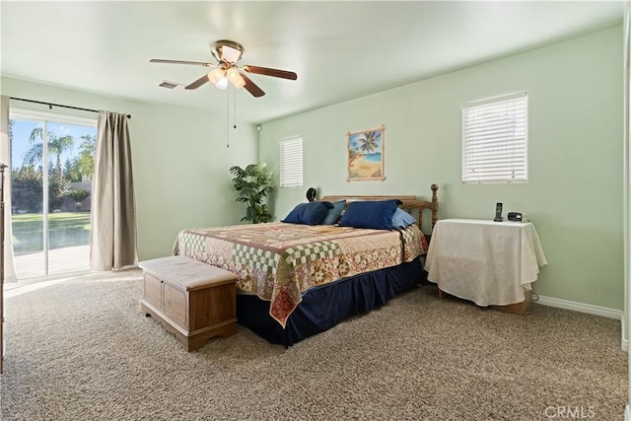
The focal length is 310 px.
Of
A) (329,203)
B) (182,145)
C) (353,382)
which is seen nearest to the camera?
(353,382)

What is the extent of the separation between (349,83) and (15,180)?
453 centimetres

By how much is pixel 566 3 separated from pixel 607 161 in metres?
1.41

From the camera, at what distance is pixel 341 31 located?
287cm

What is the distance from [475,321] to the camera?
2.80 meters

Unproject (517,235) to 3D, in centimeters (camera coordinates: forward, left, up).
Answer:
(289, -187, -23)

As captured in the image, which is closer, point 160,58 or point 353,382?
point 353,382

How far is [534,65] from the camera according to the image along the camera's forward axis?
3.22 m

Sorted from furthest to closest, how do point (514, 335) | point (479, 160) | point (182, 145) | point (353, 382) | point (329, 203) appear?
point (182, 145), point (329, 203), point (479, 160), point (514, 335), point (353, 382)

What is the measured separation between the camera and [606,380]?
188cm

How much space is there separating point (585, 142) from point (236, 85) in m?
3.40

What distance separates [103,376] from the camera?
1965 mm

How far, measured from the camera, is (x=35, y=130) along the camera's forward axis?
13.9 feet

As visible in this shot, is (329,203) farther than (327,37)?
Yes

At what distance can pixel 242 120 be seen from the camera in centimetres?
630

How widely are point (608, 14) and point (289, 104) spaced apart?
386 cm

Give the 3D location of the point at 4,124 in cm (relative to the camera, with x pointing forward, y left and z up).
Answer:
(379, 377, 104)

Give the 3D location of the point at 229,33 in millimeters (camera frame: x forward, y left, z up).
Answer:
(2889, 797, 1640)

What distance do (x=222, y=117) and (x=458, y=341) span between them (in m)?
5.38

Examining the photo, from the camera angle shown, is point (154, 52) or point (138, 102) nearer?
point (154, 52)

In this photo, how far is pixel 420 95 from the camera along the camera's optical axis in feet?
13.6

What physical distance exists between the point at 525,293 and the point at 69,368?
12.2 ft

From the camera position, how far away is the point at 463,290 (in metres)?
3.24
